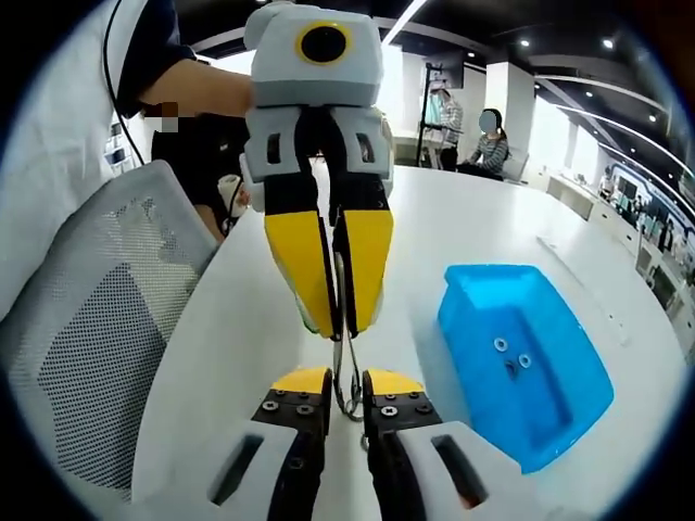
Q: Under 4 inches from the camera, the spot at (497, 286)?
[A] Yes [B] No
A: B
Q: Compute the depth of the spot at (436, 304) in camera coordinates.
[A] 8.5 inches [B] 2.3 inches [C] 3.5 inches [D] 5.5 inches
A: A
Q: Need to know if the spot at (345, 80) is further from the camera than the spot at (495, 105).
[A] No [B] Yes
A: A
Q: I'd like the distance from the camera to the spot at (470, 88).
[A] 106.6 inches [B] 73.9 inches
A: A
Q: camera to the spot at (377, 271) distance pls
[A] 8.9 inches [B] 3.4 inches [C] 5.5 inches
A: B
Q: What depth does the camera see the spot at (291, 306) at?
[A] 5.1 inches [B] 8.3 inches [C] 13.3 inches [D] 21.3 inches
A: B
